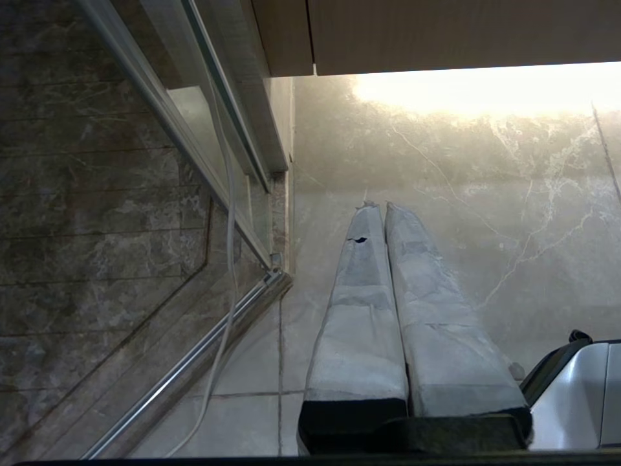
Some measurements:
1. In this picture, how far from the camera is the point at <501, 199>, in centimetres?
In this image, the depth of the point at <501, 199> is roughly 70.4 cm.
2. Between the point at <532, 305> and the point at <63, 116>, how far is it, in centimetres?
distance from the point at <63, 116> to the point at <532, 305> is roughly 90.7 cm
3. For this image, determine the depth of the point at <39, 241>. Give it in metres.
The distance between the lens and the point at <39, 241> is 0.729 m.
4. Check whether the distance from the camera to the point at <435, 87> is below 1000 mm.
Yes
